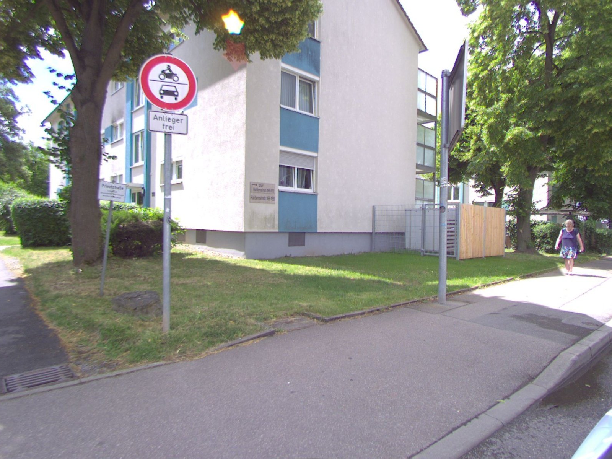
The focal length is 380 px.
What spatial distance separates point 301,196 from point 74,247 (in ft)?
22.8

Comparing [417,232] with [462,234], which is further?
[417,232]

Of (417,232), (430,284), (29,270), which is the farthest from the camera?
(417,232)

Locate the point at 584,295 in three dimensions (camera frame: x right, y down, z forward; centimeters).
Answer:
(572, 132, 769)

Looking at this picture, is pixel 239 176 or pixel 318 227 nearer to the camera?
pixel 239 176

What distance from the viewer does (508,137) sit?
15086mm

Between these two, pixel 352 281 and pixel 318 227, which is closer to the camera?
pixel 352 281

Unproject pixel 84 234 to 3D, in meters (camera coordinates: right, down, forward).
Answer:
(-4.71, 0.10, 8.20)

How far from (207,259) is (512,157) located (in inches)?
520

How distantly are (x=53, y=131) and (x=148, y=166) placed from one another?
8944 millimetres

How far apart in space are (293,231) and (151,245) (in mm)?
4571

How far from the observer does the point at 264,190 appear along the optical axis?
12.0 meters

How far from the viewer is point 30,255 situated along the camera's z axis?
1083 centimetres

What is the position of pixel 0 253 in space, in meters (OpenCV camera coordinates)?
(-9.70, 0.72, 12.29)

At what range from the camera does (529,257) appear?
15054 mm

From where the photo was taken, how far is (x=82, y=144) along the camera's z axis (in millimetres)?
8063

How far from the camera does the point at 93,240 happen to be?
824 centimetres

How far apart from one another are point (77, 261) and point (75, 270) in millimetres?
368

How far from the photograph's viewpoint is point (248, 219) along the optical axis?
1162cm

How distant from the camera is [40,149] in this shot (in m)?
7.91

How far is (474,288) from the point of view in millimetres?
8160

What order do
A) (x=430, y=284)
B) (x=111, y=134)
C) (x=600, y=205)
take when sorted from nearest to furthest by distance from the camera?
(x=430, y=284)
(x=111, y=134)
(x=600, y=205)

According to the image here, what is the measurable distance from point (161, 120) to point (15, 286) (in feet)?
18.1
